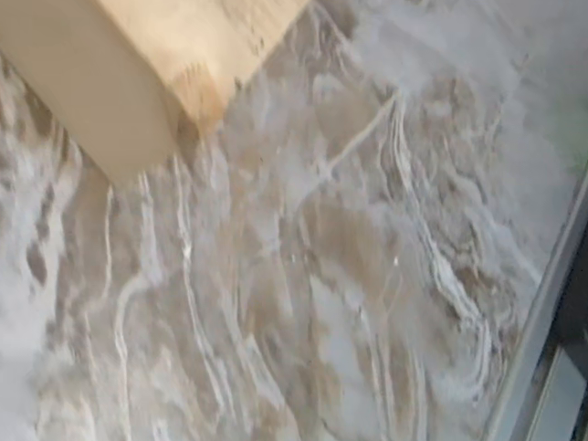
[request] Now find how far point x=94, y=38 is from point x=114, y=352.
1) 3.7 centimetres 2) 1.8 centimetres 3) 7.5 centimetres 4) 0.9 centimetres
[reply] 3
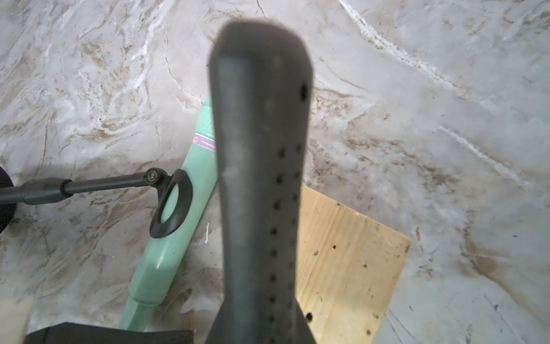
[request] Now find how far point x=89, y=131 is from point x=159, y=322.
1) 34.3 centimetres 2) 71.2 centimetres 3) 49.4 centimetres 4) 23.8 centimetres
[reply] 4
